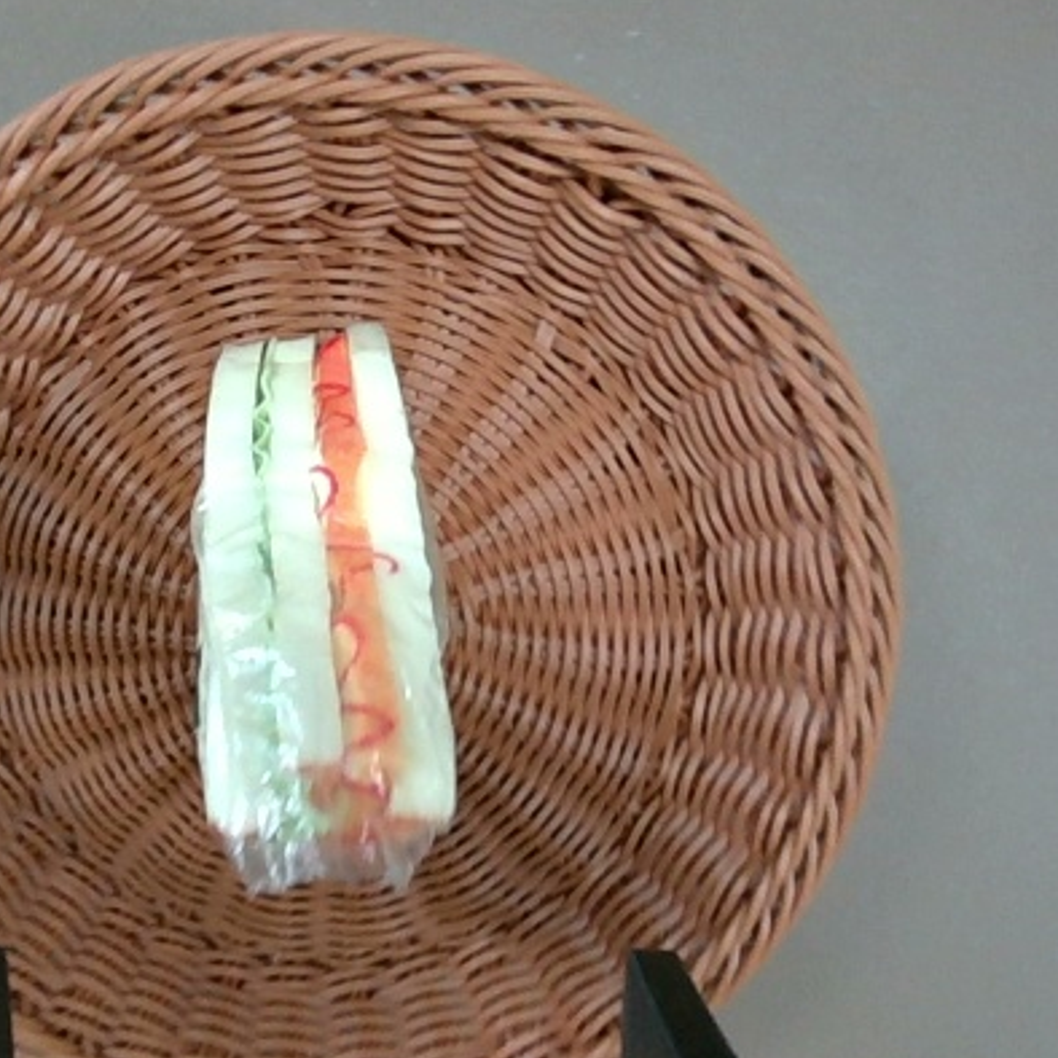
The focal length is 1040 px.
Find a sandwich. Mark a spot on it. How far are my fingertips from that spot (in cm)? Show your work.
Where the fingertips would meet: at (324, 965), depth ≈ 16.3 cm
Sandwich: at (318, 618), depth ≈ 21.8 cm
Ahead = object depth - fingertip depth = 21.8 - 16.3 = 5.5 cm
Right of the fingertips ≈ -0.5 cm
Down from the fingertips ≈ -5.5 cm
Straight-line distance = √(ahead² + right² + down²) = √(5.5² + (-0.5)² + (-5.5)²) = 7.8 cm
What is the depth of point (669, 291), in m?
0.265
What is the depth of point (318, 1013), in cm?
31.5
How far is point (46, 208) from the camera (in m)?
0.260
